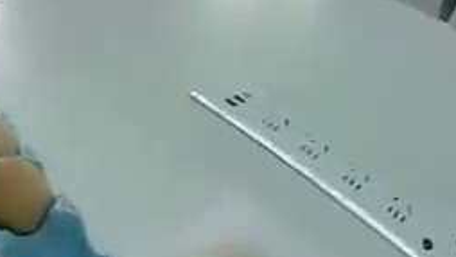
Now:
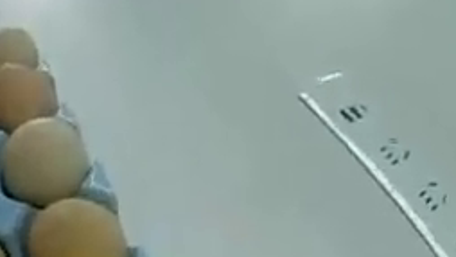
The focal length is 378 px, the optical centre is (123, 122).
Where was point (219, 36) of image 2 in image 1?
[125, 62]
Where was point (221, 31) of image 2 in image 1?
[127, 58]
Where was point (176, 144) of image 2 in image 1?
[91, 139]
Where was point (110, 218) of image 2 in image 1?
[36, 170]
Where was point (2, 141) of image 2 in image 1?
out of view
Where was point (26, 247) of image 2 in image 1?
out of view
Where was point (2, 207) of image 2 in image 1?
out of view
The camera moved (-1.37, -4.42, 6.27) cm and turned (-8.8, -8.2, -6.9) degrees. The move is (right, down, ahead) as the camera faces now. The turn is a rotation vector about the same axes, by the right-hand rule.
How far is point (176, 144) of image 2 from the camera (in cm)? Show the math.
Match in image 1: (91, 139)
Lens distortion: small
With the camera's turn undone = (91, 139) rotated by (8.8, 8.2, 6.9) degrees = (147, 80)
Parallax in y = 80 − 144 = -64 px
Pixels from centre = 80 − 122 = -42 px
Depth = (focal length × move down − pixels from centre × move ahead) / parallax = (378 × (-4.42) − (-42) × 6.27) / (-64) = (-1670.76 − (-263.34)) / (-64) = -1407.42 / (-64) = 22.0 cm
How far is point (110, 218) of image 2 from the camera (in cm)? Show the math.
Match in image 1: (36, 170)
Lens distortion: small
With the camera's turn undone = (36, 170) rotated by (8.8, 8.2, 6.9) degrees = (90, 104)
Parallax in y = 104 − 218 = -114 px
Pixels from centre = 104 − 122 = -18 px
Depth = (focal length × move down − pixels from centre × move ahead) / parallax = (378 × (-4.42) − (-18) × 6.27) / (-114) = (-1670.76 − (-112.86)) / (-114) = -1557.9 / (-114) = 13.7 cm
